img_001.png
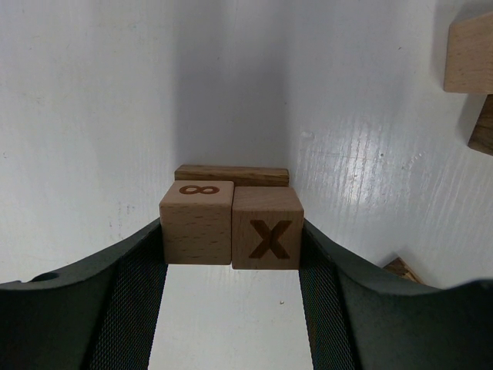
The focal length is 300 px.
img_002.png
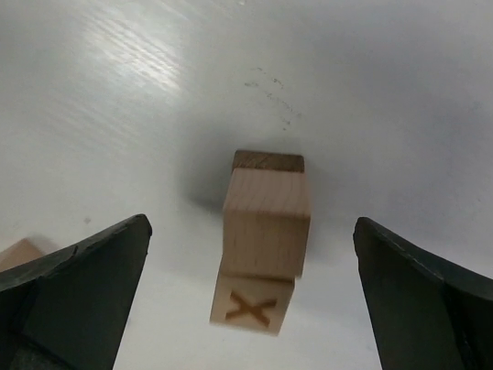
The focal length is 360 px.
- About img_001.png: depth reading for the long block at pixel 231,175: 6.1 inches
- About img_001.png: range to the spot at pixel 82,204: 7.2 inches
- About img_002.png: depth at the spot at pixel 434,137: 5.8 inches
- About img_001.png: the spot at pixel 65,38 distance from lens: 6.0 inches
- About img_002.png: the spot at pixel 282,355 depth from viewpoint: 9.0 inches
